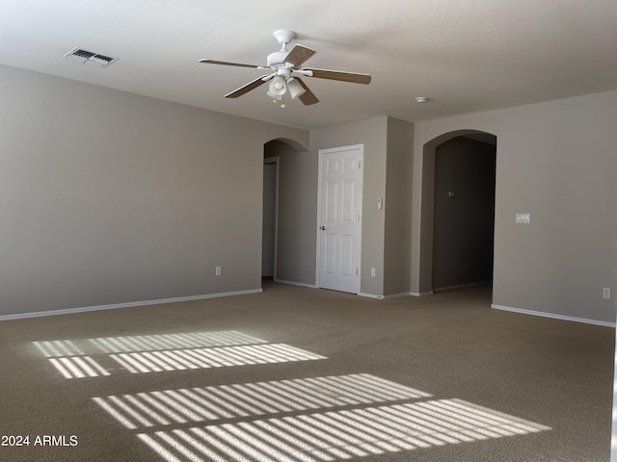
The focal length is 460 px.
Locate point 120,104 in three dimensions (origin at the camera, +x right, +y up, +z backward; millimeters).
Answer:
(-2168, 1466, -5367)

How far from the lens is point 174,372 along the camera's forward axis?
10.5 ft

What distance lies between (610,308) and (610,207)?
1081 mm

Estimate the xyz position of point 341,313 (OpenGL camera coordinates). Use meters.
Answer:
(0.38, -0.95, -5.35)

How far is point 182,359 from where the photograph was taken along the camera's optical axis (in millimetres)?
3477

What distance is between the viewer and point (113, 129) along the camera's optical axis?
530 centimetres

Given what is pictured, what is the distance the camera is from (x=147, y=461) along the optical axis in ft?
6.59

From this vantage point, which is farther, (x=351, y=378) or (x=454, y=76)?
(x=454, y=76)

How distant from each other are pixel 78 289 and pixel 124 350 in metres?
1.83

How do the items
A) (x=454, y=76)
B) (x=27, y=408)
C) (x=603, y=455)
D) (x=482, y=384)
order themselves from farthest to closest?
1. (x=454, y=76)
2. (x=482, y=384)
3. (x=27, y=408)
4. (x=603, y=455)

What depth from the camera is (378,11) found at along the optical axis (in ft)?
10.7

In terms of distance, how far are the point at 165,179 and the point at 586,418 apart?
16.1 feet

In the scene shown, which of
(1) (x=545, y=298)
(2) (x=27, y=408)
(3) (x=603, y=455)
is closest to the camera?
(3) (x=603, y=455)

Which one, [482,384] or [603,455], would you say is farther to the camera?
[482,384]

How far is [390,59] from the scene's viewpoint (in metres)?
4.18

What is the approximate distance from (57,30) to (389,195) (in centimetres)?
435

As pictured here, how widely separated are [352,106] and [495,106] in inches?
69.4

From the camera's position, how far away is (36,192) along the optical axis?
478 centimetres

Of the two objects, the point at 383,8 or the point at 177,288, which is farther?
the point at 177,288

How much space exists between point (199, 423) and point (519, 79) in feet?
14.2

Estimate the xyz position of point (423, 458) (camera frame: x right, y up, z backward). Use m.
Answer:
(0.52, -1.02, -2.09)

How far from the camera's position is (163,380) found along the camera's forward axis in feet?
9.90

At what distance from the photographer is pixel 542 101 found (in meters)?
5.47
